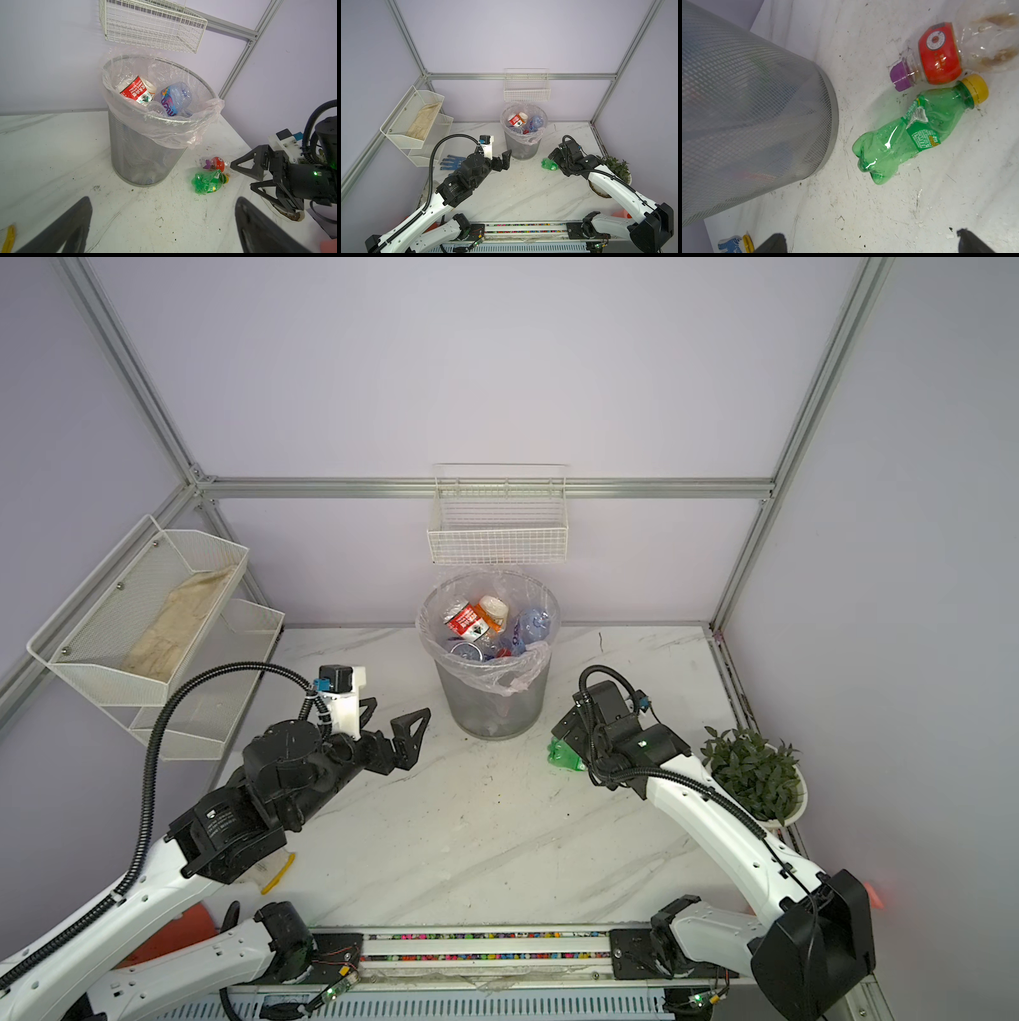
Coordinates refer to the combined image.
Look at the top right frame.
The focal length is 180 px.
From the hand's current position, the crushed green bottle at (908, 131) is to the right.
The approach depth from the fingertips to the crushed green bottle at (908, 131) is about 11 centimetres.
